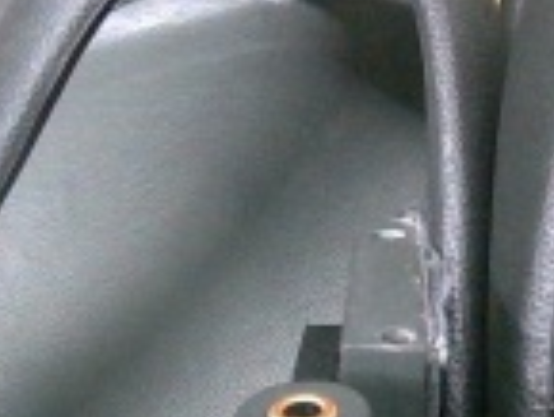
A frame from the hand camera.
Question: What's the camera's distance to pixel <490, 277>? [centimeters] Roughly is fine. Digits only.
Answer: 10

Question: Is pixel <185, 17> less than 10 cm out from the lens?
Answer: No

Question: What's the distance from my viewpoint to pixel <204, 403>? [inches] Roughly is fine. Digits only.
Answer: 7

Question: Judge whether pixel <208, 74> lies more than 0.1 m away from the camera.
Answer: Yes

